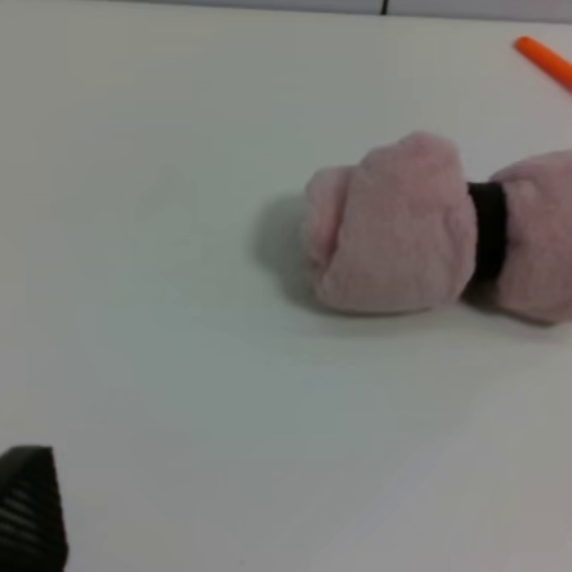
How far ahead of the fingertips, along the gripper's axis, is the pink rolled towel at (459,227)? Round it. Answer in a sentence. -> Projected onto the approach axis, the distance from the fingertips to the pink rolled towel at (459,227) comes to 13 inches.
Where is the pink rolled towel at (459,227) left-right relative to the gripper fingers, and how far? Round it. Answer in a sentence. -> The sideways correction needed to align the end effector with the pink rolled towel at (459,227) is 4 inches right.
